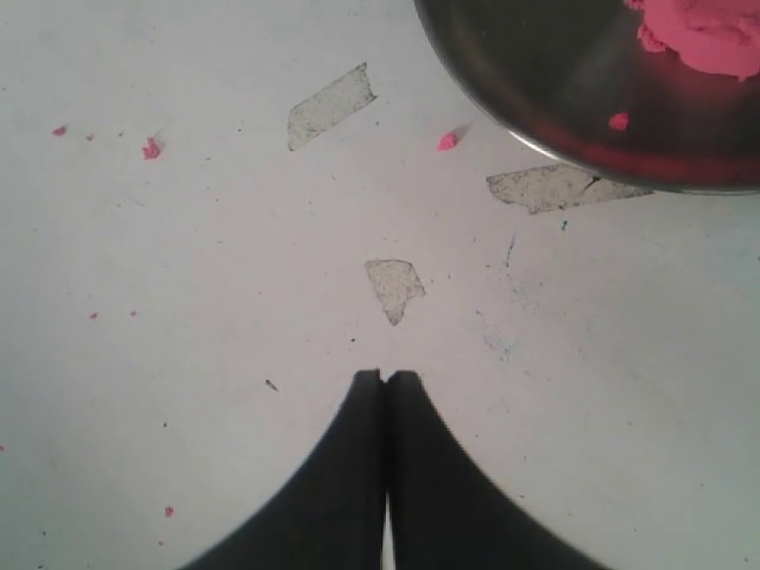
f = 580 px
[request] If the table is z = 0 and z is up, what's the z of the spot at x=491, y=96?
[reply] 1.6 cm
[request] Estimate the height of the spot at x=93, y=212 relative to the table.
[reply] 0.0 cm
